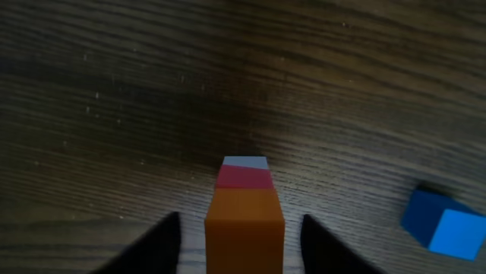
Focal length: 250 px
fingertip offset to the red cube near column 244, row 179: 0.2 centimetres right, 0.6 centimetres up and 2.4 centimetres forward
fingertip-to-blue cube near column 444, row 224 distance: 11.8 centimetres
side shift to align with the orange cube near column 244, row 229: 0.3 centimetres right
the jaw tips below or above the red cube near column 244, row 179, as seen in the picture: below
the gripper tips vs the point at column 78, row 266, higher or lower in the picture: higher
